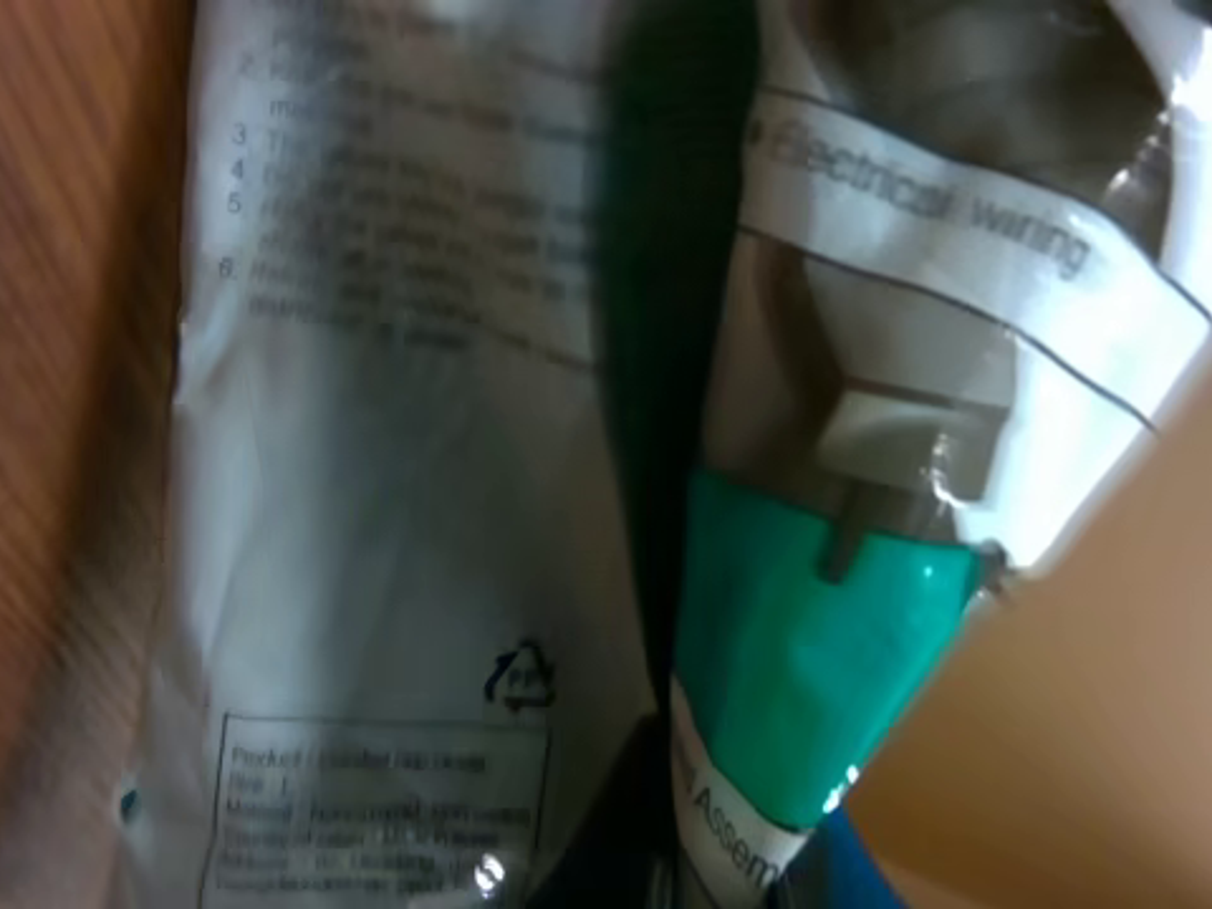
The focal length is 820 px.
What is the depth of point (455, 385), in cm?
10.4
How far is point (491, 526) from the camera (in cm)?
10.7
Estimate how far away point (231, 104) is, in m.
0.090
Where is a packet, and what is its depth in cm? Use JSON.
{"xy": [400, 703], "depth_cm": 10.5}
